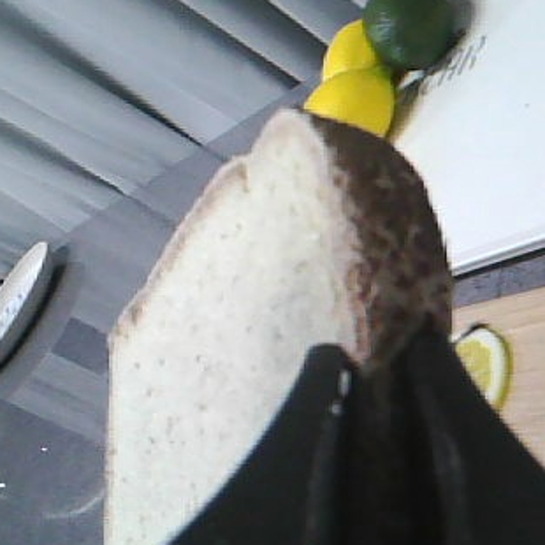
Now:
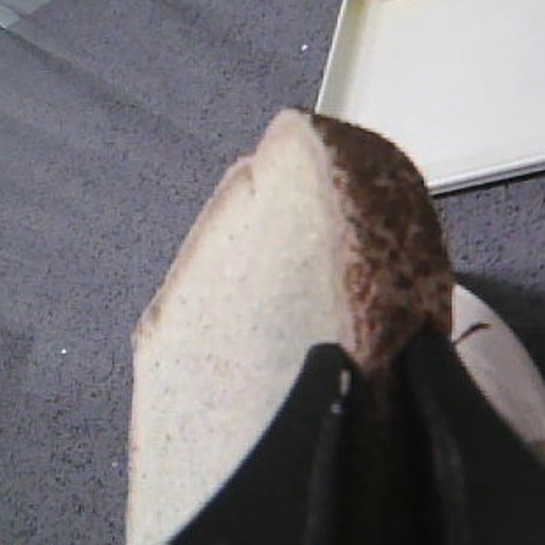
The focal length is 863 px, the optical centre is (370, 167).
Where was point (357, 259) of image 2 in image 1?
moved
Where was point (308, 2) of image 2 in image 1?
hidden
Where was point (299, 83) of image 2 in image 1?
hidden
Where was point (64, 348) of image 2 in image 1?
hidden
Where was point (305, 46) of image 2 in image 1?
hidden
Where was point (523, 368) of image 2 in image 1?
hidden
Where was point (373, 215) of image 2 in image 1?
moved
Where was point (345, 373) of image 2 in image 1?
on the gripper
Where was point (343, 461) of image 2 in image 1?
on the gripper
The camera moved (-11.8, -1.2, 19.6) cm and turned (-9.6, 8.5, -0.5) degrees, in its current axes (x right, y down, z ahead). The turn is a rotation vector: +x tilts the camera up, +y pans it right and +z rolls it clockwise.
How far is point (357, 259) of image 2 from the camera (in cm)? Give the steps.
Same point in image 1: it moved, so can't triangulate
Depth by eye ≈ 11.8 cm
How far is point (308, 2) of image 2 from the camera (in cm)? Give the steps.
Same point in image 1: hidden, so can't triangulate
Depth by eye ≈ 49.9 cm
